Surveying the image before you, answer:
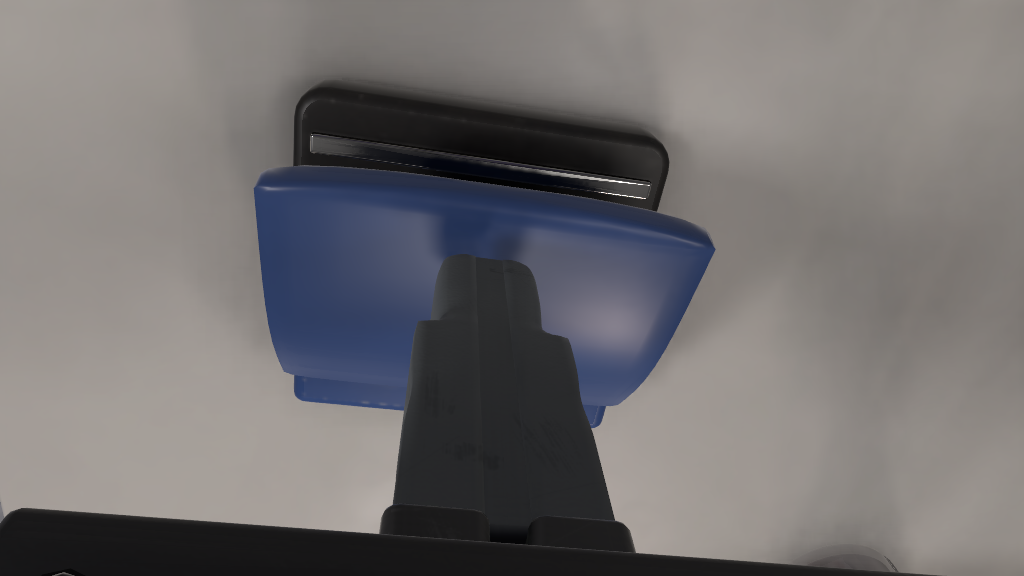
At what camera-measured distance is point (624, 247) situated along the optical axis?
6.31 inches

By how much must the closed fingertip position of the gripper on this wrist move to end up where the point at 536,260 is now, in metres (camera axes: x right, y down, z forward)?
(0.013, -0.012, 0.009)

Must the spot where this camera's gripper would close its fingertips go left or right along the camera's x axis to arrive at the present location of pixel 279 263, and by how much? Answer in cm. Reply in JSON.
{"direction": "left", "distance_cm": 4.8}

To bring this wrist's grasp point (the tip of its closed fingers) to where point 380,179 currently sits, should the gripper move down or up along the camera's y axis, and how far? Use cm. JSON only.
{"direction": "up", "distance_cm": 3.0}

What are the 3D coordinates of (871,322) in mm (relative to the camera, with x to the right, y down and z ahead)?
(139, 13, 263)

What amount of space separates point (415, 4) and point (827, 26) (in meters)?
0.13

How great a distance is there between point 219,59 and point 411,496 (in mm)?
171

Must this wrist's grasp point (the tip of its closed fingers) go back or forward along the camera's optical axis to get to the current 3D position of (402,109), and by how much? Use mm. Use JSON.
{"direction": "forward", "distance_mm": 45}

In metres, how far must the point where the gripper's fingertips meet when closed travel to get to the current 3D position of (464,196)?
0.03

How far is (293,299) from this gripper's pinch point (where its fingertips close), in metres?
0.05

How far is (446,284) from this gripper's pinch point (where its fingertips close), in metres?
0.02

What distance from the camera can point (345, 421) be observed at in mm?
270

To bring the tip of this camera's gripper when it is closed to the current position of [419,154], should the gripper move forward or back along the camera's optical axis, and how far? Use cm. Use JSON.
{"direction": "forward", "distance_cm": 4.9}

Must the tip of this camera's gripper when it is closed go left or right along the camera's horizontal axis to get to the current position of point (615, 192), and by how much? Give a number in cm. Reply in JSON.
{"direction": "right", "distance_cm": 3.9}

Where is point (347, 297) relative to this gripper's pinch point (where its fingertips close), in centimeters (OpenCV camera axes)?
(-3.4, -0.3, 1.7)

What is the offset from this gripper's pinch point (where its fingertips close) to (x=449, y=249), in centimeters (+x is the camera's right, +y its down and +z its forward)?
(-0.7, -1.4, 0.7)

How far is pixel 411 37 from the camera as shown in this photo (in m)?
0.20

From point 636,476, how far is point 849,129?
0.527 ft

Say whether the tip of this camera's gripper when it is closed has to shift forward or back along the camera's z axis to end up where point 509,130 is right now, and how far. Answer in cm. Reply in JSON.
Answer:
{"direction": "forward", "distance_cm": 5.0}

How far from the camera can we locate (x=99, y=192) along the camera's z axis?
22.1 centimetres
